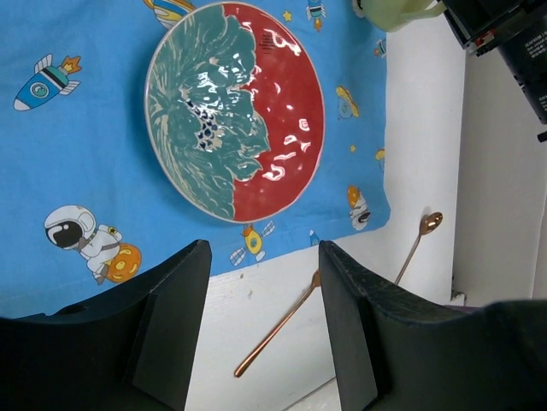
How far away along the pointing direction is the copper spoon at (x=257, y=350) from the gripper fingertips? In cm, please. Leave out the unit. 4.4
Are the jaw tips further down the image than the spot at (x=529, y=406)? no
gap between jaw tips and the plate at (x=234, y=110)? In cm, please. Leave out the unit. 23.0
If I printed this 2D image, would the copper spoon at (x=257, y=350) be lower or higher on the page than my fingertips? lower
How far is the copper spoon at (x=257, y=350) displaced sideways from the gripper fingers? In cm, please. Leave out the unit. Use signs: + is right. -1.7
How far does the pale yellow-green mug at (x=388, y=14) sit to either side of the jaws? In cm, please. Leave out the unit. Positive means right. +14.8
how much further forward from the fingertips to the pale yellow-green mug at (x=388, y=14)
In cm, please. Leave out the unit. 36.9
